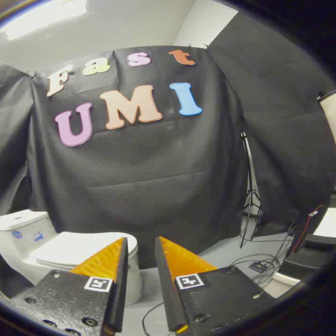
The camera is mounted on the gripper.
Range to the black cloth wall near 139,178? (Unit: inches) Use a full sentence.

The z-distance from the camera to the black cloth wall near 139,178 is 32.1 inches.

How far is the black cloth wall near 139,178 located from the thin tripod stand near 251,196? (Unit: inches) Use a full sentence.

In the real scene, the black cloth wall near 139,178 and the thin tripod stand near 251,196 are separated by 33.6 inches, point to point.

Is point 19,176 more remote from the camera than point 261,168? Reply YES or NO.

NO

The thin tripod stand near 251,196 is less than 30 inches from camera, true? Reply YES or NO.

NO

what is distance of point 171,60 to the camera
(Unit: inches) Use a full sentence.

The estimated depth of point 171,60 from the camera is 34.9 inches.

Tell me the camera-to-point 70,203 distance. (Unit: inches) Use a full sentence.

Point 70,203 appears at a camera distance of 29.6 inches.

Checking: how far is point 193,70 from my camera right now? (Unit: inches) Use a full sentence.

The distance from the camera to point 193,70 is 35.6 inches.

